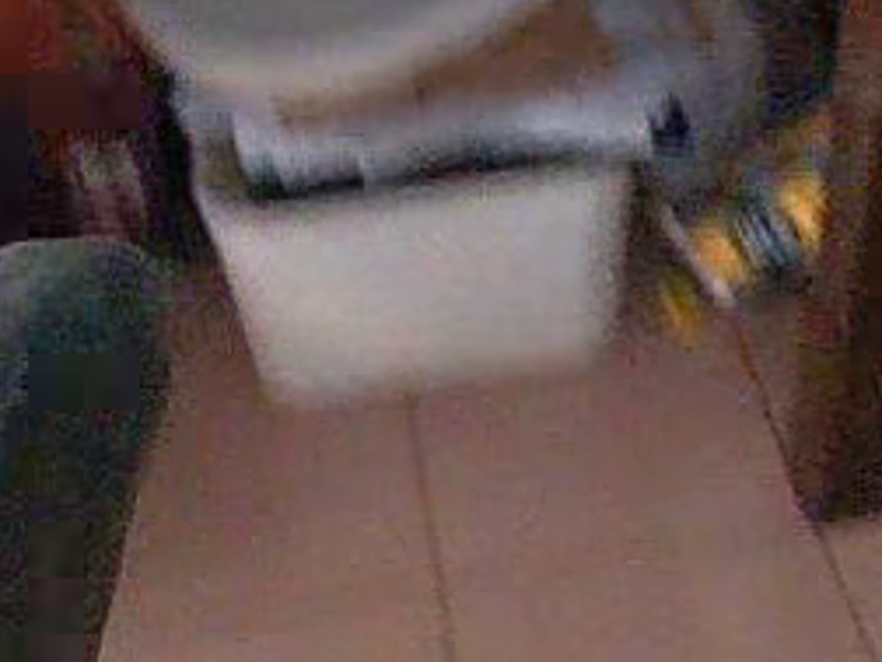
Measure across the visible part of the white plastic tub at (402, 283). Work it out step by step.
Actual size ≈ 28.9 cm
Endpoints: (232, 283), (621, 283)
Apparent size = 621 − 232 = 389 px
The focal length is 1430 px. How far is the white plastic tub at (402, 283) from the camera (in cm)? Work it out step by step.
Depth = focal length × actual size ÷ apparent size = 1430 × 28.9 ÷ 389 = 106.2 cm
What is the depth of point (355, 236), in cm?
99.2
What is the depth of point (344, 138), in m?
0.954
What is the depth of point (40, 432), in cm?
7.6
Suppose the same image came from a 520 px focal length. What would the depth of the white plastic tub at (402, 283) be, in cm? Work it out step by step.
Depth = focal length × actual size ÷ apparent size = 520 × 28.9 ÷ 389 = 38.6 cm
